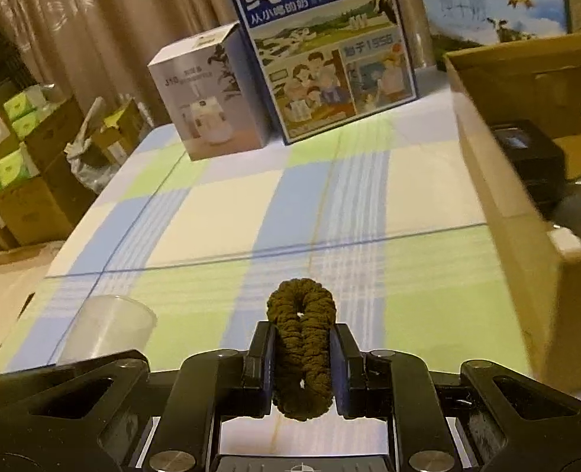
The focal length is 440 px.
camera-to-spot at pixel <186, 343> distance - 15.9 in
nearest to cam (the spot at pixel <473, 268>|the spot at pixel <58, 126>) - The spot at pixel <473, 268>
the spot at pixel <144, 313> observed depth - 8.6 in
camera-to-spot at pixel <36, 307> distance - 21.0 in
